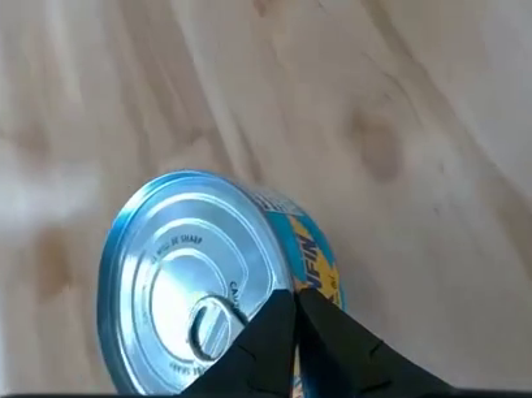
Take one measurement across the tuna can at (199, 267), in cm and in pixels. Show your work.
Physical size ≈ 8.1 cm
Opposite edges: (98, 321), (305, 212)
Apparent size = √((305 - 98)² + (321 - 212)²) = 234 px
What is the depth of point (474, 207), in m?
0.15
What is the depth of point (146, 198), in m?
0.14
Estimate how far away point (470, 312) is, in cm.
14.8
